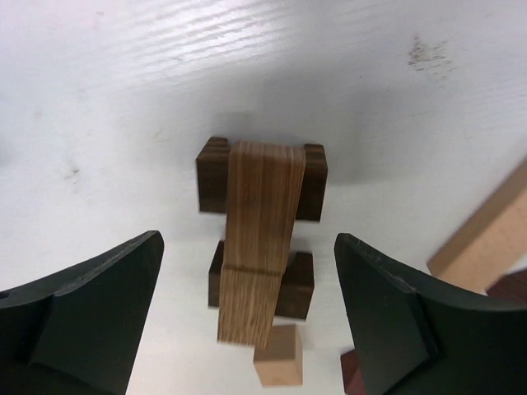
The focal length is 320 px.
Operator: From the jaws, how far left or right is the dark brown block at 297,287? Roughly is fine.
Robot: 3 centimetres to the right
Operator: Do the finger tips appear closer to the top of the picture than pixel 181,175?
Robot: no
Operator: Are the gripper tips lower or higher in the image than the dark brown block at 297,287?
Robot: higher
